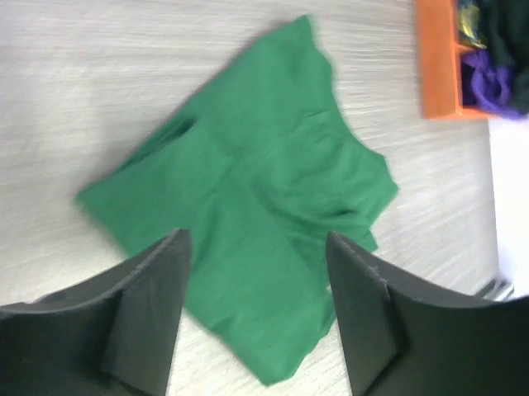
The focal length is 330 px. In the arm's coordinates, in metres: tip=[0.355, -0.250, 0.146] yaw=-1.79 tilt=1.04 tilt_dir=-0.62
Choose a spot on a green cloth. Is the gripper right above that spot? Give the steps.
Green cloth: pixel (258, 167)
Where the gripper would land: (176, 229)
Offset right in the image ~ 0.076 m
Offset up in the image ~ 0.053 m
Image right, in the arm's axes = (cos(yaw), sin(yaw)) = (cos(-1.79), sin(-1.79)) = (-0.217, -0.976)
Image up, in the arm's axes = (-sin(yaw), cos(yaw)) = (0.976, -0.217)
Move = offset right * image right + offset up * image up = 0.076 * (-0.217, -0.976) + 0.053 * (0.976, -0.217) = (0.035, -0.086) m
New position = tip + move = (0.355, -0.250) + (0.035, -0.086) = (0.390, -0.336) m
Distance to move = sqrt(0.035**2 + (-0.086)**2) = 0.093 m
Lined up (within 0.02 m)? 0.093 >= 0.02, so no
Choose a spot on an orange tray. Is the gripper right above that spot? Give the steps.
Orange tray: pixel (441, 49)
Where the gripper would land: (176, 229)
Offset right in the image ~ 0.344 m
Offset up in the image ~ 0.227 m
Image right, in the arm's axes = (cos(yaw), sin(yaw)) = (cos(-1.79), sin(-1.79)) = (-0.217, -0.976)
Image up, in the arm's axes = (-sin(yaw), cos(yaw)) = (0.976, -0.217)
Move = offset right * image right + offset up * image up = 0.344 * (-0.217, -0.976) + 0.227 * (0.976, -0.217) = (0.147, -0.385) m
New position = tip + move = (0.355, -0.250) + (0.147, -0.385) = (0.502, -0.635) m
Distance to move = sqrt(0.147**2 + (-0.385)**2) = 0.412 m
Lined up (within 0.02 m)? 0.412 >= 0.02, so no
